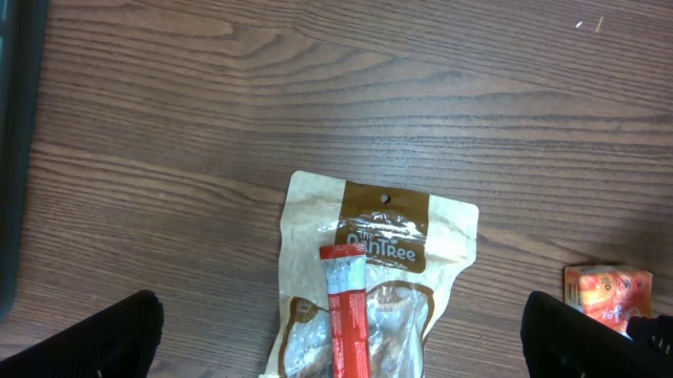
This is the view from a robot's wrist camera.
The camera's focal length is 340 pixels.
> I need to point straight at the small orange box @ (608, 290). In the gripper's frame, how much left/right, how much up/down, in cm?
Right: 21.1 centimeters and down: 11.4 centimeters.
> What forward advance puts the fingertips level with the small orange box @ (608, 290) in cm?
~13.2 centimeters.
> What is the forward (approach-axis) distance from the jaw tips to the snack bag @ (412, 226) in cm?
~15.5 centimeters.
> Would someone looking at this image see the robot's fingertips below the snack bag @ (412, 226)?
Yes.
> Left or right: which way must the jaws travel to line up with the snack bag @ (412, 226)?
Right.
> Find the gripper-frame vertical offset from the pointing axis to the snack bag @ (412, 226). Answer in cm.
Down: 7.0 centimeters.
